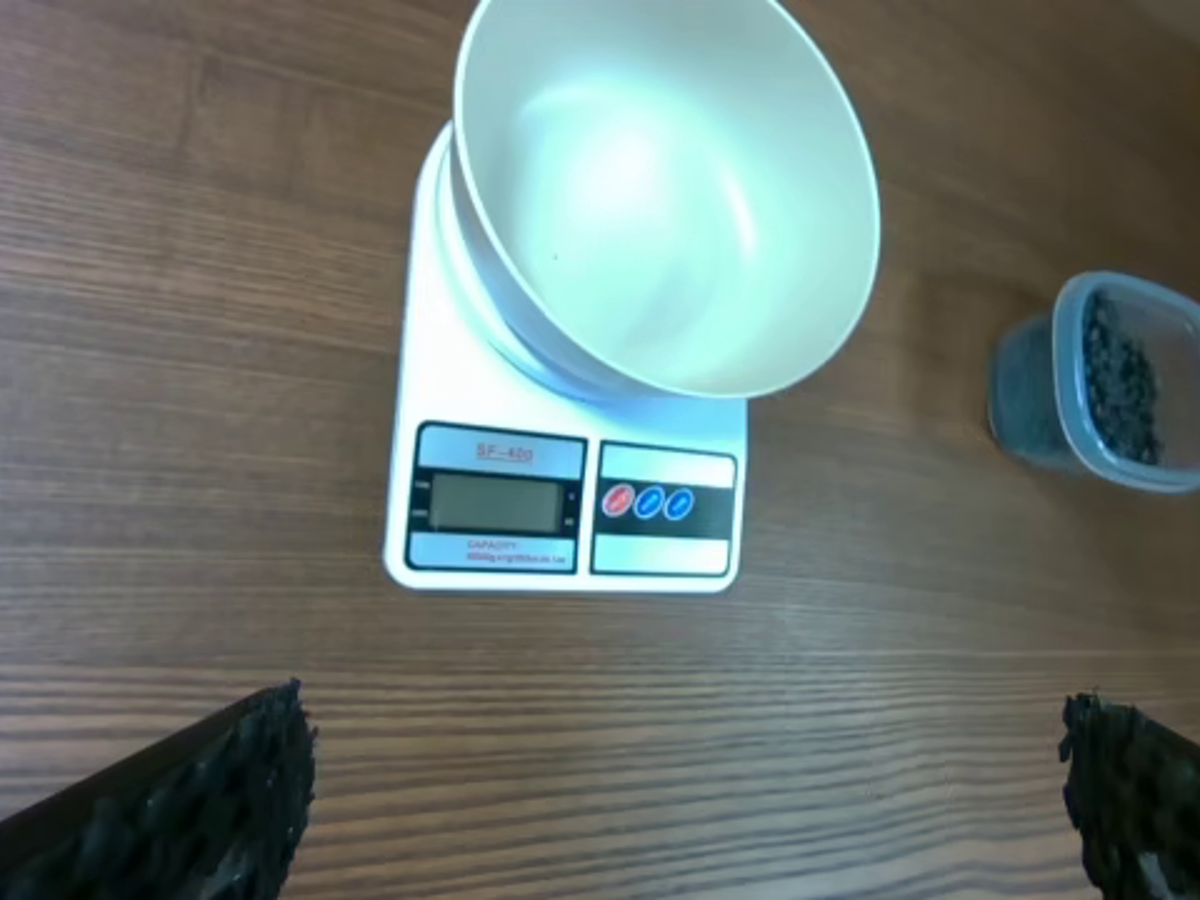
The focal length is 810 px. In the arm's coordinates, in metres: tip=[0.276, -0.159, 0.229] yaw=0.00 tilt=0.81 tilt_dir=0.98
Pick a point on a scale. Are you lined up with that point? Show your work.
Scale: at (563, 486)
Spot straight below the gripper: (375, 644)
Offset right in the image ≈ 0.064 m
Offset up in the image ≈ 0.063 m
Image right, in the arm's axes = (cos(yaw), sin(yaw)) = (cos(0.00), sin(0.00)) = (1.000, 0.000)
Image up, in the arm's axes = (-sin(yaw), cos(yaw)) = (0.000, 1.000)
Move = offset right · image right + offset up · image up = 0.064 · (1.000, 0.000) + 0.063 · (0.000, 1.000) = (0.064, 0.063) m
New position = tip + move = (0.276, -0.159) + (0.064, 0.063) = (0.340, -0.096) m
Length of the move = √(0.064² + 0.063²) = 0.090 m
Lined up (within 0.02 m)? 0.090 ≥ 0.02, so no
